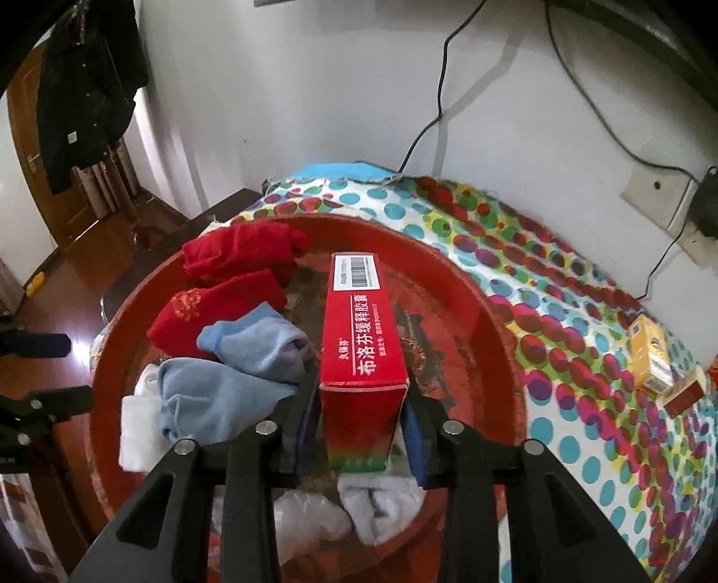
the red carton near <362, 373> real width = 0.028 m
